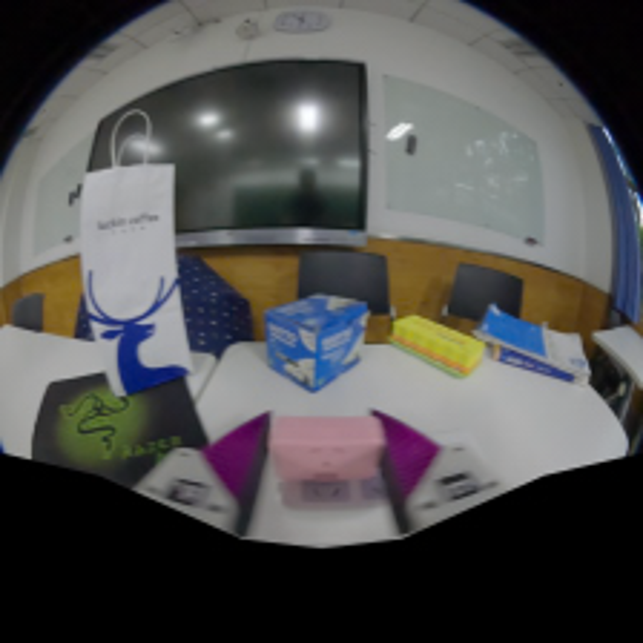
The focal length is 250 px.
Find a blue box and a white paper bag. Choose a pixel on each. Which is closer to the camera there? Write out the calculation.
Blue box: at (317, 340), depth ≈ 27.8 cm
White paper bag: at (127, 256), depth ≈ 21.6 cm
Compare the depths: 21.6 < 27.8
Closer: white paper bag
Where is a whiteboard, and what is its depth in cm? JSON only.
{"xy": [469, 165], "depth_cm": 114.8}
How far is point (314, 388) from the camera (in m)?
0.303
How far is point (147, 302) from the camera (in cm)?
24.9
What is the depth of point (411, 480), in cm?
8.2
